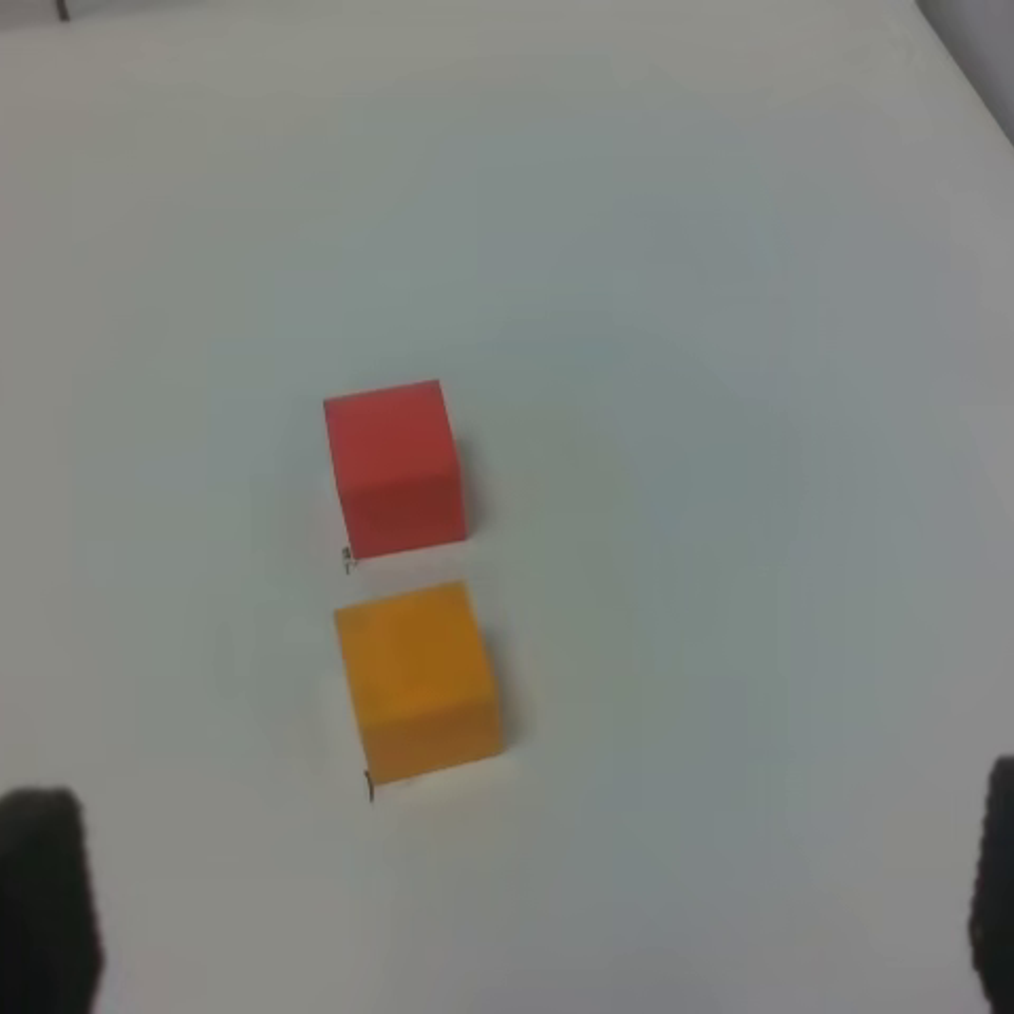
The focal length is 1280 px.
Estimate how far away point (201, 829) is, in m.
0.391
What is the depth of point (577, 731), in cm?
40.7
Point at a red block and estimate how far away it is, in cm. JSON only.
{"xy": [391, 467], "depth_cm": 41.6}
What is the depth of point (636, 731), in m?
0.406
